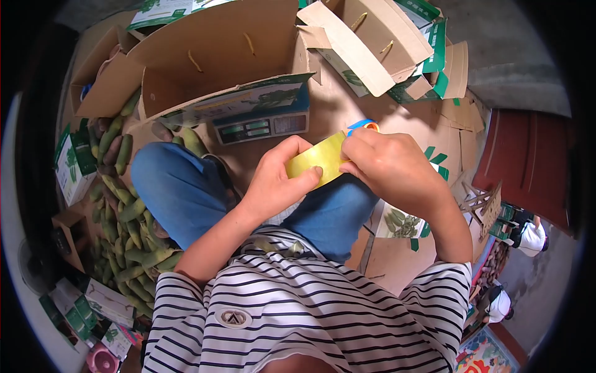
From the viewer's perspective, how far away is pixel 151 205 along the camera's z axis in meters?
0.298

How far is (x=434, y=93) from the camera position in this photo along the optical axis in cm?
45.8

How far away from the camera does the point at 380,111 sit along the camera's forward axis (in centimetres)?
70.5

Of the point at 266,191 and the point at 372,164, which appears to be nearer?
the point at 372,164

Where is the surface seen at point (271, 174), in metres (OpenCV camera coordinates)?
(-0.021, -0.018, 0.212)

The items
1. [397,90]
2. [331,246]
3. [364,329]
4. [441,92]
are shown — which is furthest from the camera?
[397,90]

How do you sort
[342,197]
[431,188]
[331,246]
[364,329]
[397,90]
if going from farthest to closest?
[397,90], [331,246], [342,197], [364,329], [431,188]

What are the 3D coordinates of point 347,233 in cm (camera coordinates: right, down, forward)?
(11.6, 8.6, 36.8)

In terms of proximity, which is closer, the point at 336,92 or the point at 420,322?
the point at 420,322

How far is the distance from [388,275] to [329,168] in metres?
1.057

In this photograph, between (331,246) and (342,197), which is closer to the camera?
(342,197)

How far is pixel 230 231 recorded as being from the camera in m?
0.230

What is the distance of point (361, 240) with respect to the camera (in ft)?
2.855

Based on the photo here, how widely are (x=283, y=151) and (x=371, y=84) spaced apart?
406 millimetres

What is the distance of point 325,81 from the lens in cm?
67.3

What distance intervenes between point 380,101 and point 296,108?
1.323ft

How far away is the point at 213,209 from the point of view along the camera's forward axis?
15.31 inches

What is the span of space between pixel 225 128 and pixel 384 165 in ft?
1.892

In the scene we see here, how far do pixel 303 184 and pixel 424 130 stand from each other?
897mm

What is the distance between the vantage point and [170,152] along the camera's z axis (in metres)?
0.322

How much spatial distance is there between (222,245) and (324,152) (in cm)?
18.1

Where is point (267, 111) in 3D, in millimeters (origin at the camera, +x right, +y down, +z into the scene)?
(-73, -257, 583)

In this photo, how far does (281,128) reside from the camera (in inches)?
25.93
